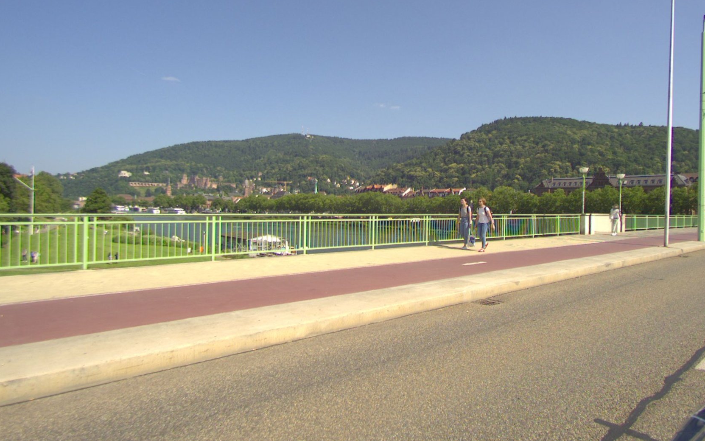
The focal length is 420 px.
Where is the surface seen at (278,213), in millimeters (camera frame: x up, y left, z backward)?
(165, 1867, -10742)

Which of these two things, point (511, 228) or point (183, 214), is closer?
point (183, 214)

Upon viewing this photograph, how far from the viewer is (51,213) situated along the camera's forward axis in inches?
308

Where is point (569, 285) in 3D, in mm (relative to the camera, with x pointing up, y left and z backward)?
(-1285, -4432, -8505)

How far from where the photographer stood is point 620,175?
2546cm

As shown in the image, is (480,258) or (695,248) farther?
(695,248)

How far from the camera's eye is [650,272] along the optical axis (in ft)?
34.4

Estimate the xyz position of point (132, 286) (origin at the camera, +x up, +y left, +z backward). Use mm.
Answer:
(-1001, 3497, -6829)

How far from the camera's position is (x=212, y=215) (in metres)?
9.65

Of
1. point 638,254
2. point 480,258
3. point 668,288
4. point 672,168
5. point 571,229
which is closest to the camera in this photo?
point 668,288

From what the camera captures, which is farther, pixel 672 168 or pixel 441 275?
pixel 672 168

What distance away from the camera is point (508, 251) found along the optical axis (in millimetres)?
12829

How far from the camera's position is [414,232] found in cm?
1397

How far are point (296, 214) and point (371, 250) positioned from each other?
274 centimetres

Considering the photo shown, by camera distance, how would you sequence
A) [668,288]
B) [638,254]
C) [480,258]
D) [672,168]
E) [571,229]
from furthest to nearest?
[571,229] → [672,168] → [638,254] → [480,258] → [668,288]

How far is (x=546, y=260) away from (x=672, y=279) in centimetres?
266

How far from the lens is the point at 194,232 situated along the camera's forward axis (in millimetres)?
9455

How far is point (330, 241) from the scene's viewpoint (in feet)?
38.6

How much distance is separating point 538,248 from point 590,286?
5.78 meters

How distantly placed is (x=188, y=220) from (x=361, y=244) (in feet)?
16.4

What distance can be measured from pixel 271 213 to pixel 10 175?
91581 mm

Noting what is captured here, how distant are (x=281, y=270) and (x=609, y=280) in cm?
714

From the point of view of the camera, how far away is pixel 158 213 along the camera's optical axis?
8930 mm
